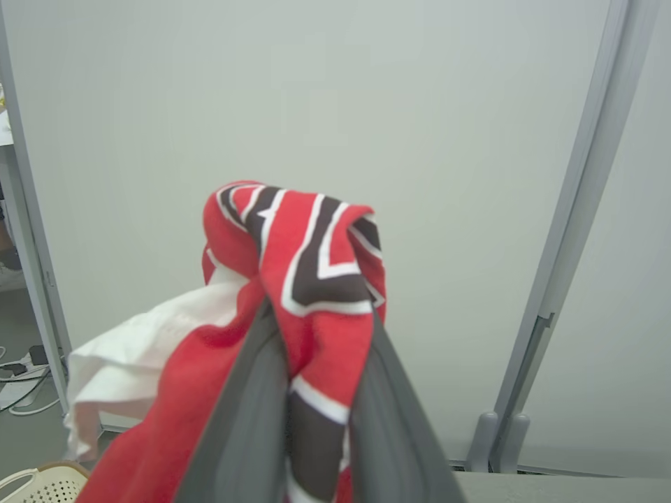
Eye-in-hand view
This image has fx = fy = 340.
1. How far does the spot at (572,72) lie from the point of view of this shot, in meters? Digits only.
0.521
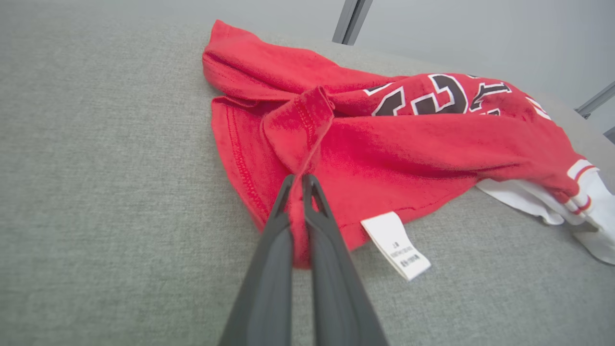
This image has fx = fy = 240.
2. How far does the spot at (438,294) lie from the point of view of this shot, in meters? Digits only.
0.135
